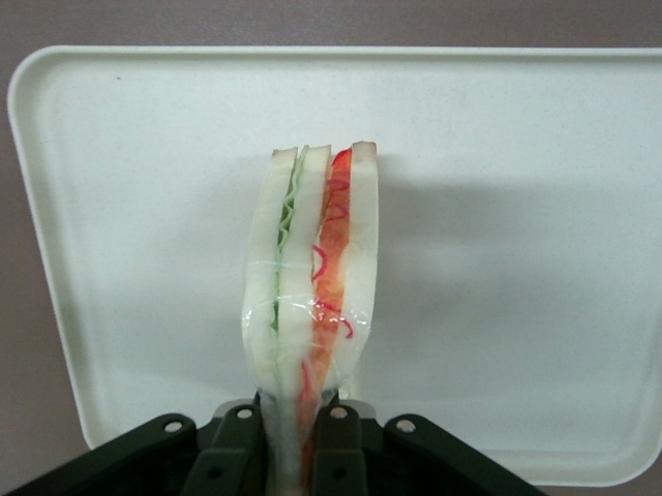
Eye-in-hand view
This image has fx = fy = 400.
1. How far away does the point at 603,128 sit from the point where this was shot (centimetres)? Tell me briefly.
Seen from the camera, the point at 603,128 lies at a depth of 20.9 cm.
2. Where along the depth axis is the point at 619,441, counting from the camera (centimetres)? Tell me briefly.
The point at 619,441 is at a depth of 27.0 cm.
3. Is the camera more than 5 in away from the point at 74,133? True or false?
true
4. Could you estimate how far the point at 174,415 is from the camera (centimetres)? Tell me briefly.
The camera is separated from the point at 174,415 by 11.4 cm.
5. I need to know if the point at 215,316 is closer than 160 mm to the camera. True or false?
false
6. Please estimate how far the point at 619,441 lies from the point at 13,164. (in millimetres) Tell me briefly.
The estimated distance from the point at 13,164 to the point at 619,441 is 415 mm.
